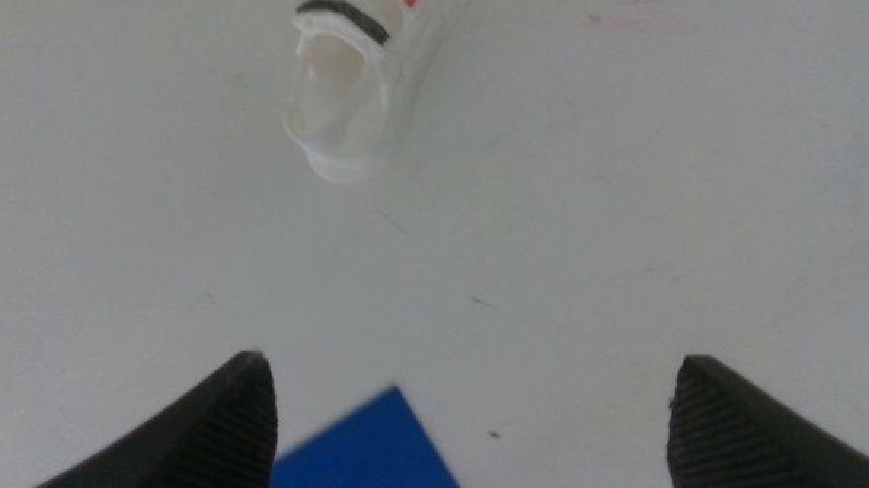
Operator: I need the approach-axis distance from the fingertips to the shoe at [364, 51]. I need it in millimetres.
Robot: 167 millimetres
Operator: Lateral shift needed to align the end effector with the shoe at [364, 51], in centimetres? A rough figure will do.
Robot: left: 3 centimetres
